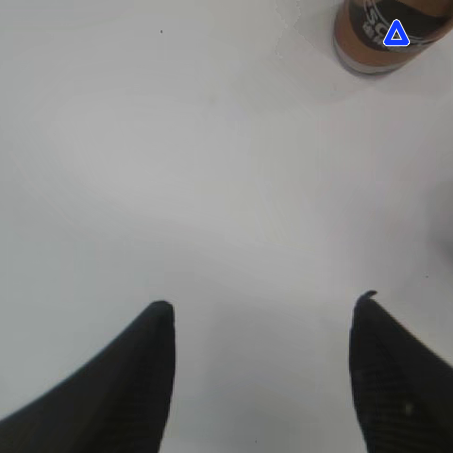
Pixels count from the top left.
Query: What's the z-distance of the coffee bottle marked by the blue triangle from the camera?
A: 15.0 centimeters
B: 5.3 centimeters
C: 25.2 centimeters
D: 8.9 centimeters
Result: C: 25.2 centimeters
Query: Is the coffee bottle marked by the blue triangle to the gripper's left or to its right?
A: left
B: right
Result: B: right
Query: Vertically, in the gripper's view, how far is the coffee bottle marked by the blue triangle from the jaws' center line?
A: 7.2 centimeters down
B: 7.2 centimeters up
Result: B: 7.2 centimeters up
